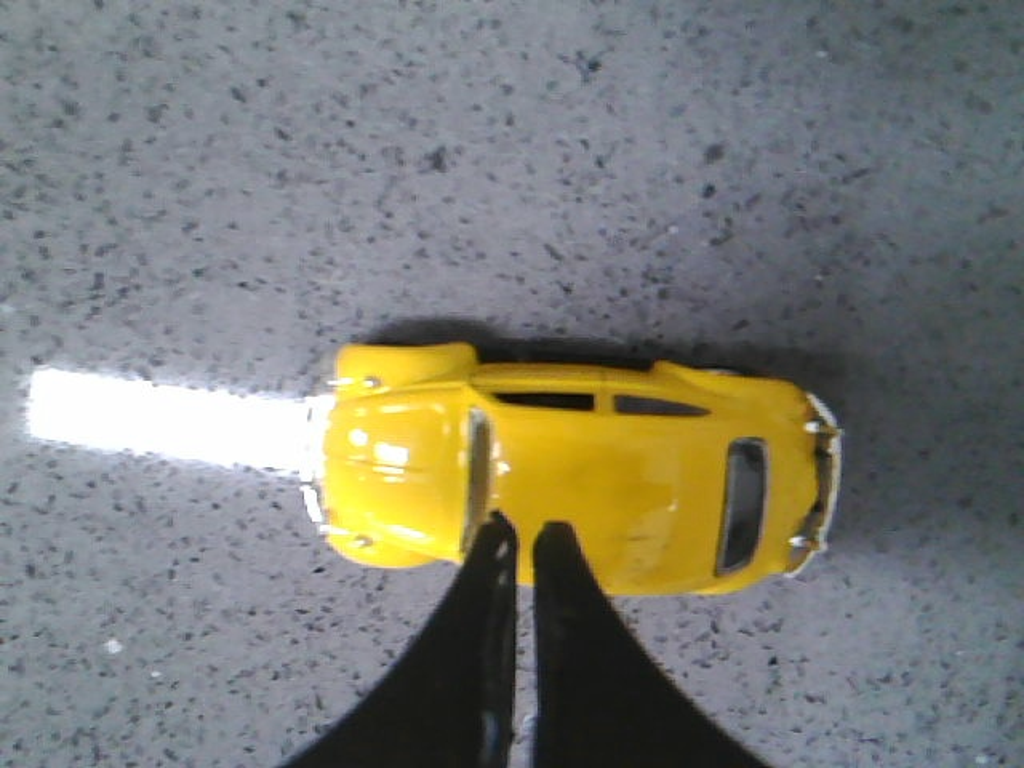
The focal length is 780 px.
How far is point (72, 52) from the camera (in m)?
0.176
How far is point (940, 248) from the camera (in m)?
0.169
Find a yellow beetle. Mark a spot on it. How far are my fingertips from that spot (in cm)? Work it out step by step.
Where the fingertips would meet: at (522, 579), depth ≈ 11.7 cm
Yellow beetle: at (692, 479), depth ≈ 14.2 cm
Forward = object depth - fingertip depth = 14.2 - 11.7 = 2.5 cm
Right of the fingertips ≈ 3.1 cm
Down from the fingertips ≈ -1.2 cm
Distance = √(forward² + right² + down²) = √(2.5² + 3.1² + (-1.2)²) = 4.2 cm
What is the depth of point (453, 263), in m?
0.176
